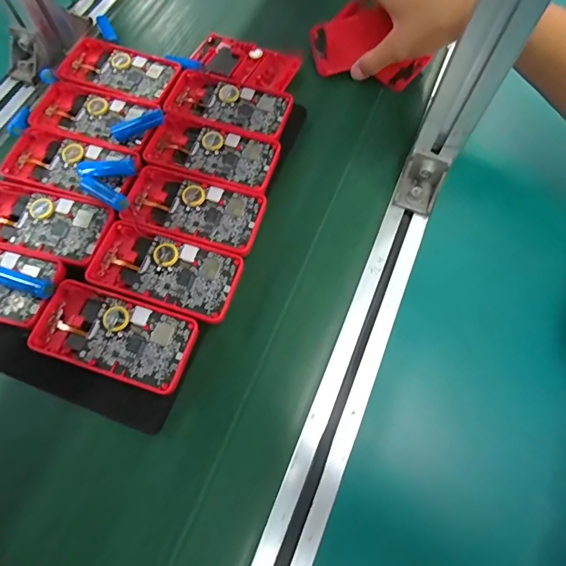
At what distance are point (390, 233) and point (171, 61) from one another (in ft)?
0.988

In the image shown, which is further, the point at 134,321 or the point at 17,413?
the point at 17,413

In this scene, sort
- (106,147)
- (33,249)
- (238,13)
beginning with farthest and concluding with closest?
(238,13) > (106,147) > (33,249)

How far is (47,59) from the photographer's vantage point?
0.448 metres

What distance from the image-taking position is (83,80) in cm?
42.6

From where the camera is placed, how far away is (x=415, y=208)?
1.254 ft

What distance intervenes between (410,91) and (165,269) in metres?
0.338

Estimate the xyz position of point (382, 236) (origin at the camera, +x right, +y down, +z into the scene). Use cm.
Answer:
(9.5, -4.5, 38.3)

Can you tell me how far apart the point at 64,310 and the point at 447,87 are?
357 mm

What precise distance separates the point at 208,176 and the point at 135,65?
17.5cm

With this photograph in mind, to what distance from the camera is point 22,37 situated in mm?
435

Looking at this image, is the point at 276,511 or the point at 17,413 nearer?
the point at 276,511

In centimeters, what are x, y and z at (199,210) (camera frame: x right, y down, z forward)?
(-7.6, -6.7, 36.5)

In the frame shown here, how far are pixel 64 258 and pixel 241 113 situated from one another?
8.66 inches

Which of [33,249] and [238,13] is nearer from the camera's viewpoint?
[33,249]

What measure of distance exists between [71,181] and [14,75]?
18.3 cm

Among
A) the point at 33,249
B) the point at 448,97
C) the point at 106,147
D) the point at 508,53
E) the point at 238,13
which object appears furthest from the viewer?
the point at 238,13

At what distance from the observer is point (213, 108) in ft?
1.345

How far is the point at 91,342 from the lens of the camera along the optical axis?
1.045ft

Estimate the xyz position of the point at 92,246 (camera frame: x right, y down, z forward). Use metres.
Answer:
(-0.168, -0.032, 0.352)

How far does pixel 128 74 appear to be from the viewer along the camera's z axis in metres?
0.431

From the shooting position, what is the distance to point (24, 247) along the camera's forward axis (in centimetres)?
35.2

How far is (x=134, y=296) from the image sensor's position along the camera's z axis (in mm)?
332
